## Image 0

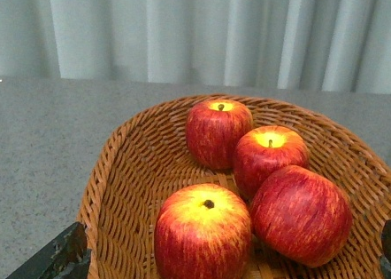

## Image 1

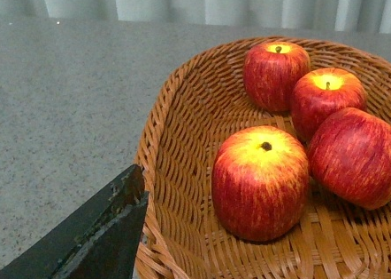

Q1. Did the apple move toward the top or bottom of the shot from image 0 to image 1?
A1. Top

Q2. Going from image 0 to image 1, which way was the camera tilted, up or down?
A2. Down

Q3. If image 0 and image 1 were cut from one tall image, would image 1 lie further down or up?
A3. Down

